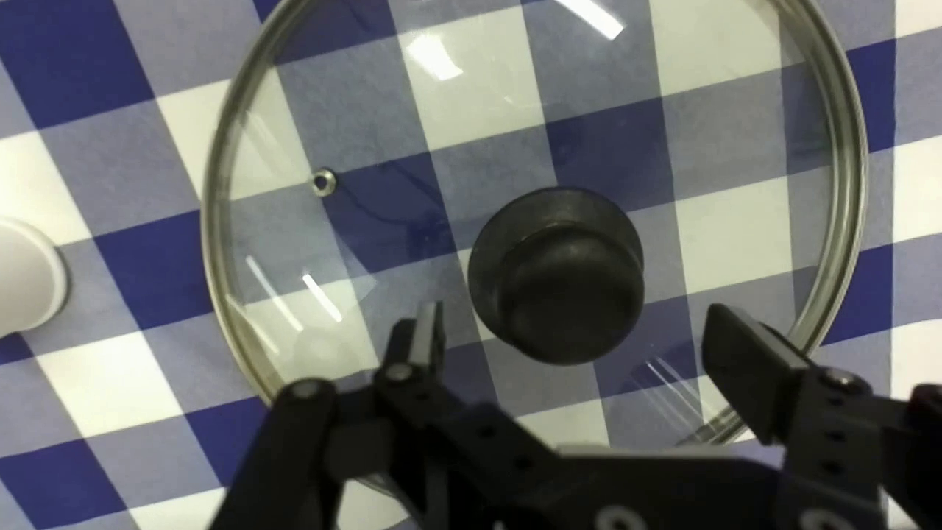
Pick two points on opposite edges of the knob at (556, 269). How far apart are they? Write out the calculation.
True size ≈ 5.7 cm
Endpoints: (556, 187), (556, 364)
Size in the image = 364 - 187 = 177 px
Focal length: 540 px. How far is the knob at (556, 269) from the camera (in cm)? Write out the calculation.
Distance from the camera = focal length · true size / size in the image = 540 · 5.7 / 177 = 17.4 cm
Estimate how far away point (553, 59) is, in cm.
19.1
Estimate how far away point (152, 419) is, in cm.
23.4
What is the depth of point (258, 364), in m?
0.223
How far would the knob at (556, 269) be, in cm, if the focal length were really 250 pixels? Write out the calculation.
Distance from the camera = focal length · true size / size in the image = 250 · 5.7 / 177 = 8.1 cm
